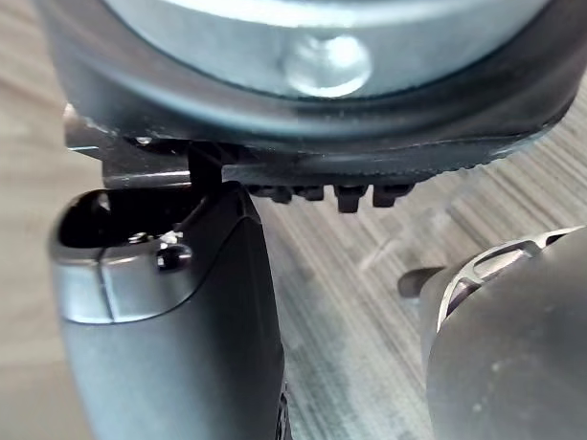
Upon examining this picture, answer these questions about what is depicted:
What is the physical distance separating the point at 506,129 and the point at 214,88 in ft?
0.181

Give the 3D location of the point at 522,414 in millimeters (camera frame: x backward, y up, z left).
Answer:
(-99, -71, -83)

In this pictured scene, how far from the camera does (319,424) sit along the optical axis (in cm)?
57.7

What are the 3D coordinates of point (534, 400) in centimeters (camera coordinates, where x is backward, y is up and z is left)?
(-10.0, -6.6, -8.8)

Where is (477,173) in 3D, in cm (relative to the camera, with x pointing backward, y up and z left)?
(-52.7, 8.6, -34.1)

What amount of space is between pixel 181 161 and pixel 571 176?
2.162 feet

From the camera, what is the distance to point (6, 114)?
0.361 m

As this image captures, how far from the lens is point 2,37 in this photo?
422mm

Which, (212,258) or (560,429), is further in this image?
(560,429)

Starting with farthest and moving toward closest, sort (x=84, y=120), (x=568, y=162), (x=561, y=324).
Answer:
(x=568, y=162) > (x=561, y=324) > (x=84, y=120)

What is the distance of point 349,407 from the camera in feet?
1.834

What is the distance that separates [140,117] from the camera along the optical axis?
0.157 ft

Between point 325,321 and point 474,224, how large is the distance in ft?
1.128

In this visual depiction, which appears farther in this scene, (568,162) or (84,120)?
(568,162)

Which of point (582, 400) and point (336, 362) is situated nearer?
point (582, 400)

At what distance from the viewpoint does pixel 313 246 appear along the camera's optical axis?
621mm

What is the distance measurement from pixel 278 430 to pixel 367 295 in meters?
0.528

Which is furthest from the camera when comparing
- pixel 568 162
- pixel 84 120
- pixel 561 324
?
pixel 568 162

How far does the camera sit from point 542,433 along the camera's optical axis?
0.290 ft

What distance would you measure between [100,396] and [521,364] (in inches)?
4.08

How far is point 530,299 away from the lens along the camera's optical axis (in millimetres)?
97

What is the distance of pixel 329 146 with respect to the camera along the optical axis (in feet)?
0.179

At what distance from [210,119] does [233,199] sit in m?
0.016
